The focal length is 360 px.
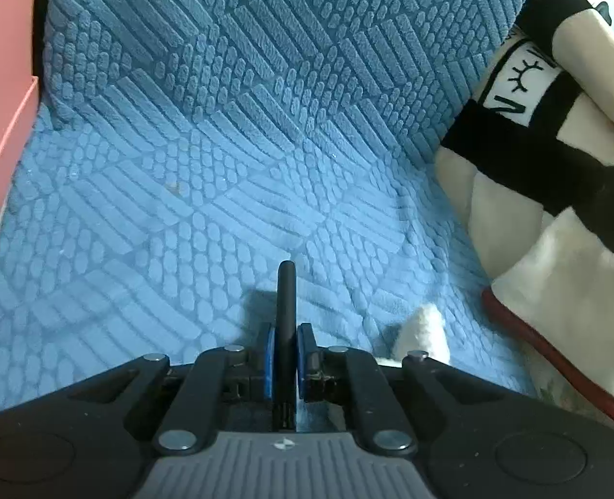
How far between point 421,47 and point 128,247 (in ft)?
0.861

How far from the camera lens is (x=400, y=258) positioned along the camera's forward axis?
0.844 feet

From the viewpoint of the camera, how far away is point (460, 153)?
1.075 feet

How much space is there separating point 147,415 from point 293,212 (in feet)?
0.603

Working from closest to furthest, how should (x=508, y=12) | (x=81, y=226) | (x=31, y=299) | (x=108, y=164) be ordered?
(x=31, y=299) → (x=81, y=226) → (x=108, y=164) → (x=508, y=12)

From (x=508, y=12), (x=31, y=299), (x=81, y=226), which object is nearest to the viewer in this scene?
(x=31, y=299)

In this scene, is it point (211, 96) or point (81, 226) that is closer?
point (81, 226)

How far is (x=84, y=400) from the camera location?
0.063m

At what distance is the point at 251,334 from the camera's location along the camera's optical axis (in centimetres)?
17.9

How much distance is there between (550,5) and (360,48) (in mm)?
204

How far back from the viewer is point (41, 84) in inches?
7.27

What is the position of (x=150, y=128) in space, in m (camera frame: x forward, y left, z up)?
(0.234, 0.111, 0.087)

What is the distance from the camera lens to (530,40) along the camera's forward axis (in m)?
0.297

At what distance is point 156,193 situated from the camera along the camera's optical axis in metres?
0.208

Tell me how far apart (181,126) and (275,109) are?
7.2 cm

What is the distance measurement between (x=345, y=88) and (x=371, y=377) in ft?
0.813

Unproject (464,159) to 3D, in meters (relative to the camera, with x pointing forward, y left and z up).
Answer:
(0.324, -0.154, 0.086)

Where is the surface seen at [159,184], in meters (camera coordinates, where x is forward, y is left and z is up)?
(0.214, 0.092, 0.041)

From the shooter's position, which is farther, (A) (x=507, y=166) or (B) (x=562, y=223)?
(A) (x=507, y=166)

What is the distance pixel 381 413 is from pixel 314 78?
253mm

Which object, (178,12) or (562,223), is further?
(562,223)

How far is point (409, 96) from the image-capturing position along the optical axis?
0.290 meters

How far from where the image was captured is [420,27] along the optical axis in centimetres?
24.2
